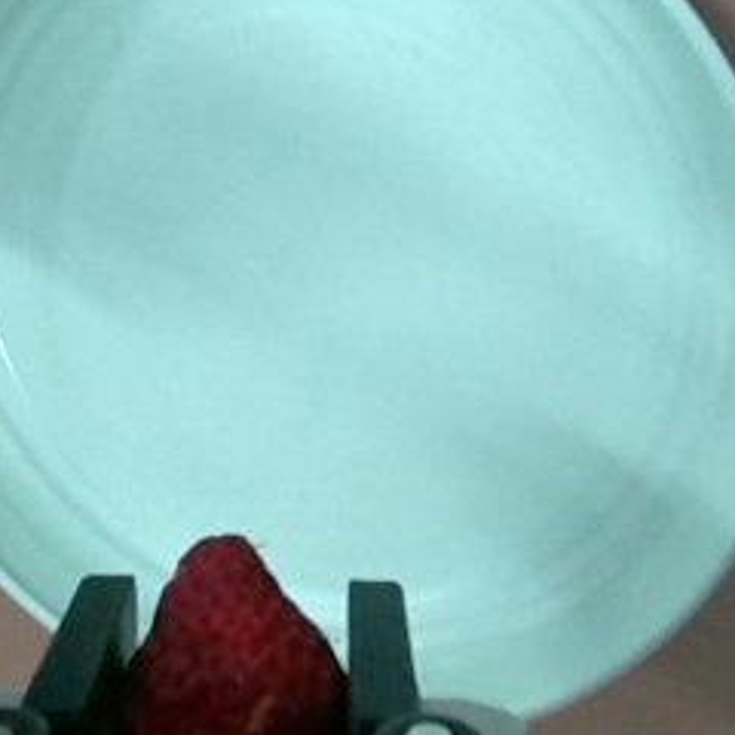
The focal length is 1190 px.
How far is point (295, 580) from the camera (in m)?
0.279
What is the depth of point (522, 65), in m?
0.230
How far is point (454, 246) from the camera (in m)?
0.246
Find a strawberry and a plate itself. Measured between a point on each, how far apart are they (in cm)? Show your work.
Strawberry: at (231, 705), depth ≈ 13.2 cm
Plate itself: at (313, 200), depth ≈ 25.2 cm
Offset in the image plane ≈ 6.1 cm
Depth offset = 25.2 - 13.2 = 12.0 cm
Total distance = √(offset in the image plane² + depth offset²) = √(6.1² + 12.0²) = 13.5 cm
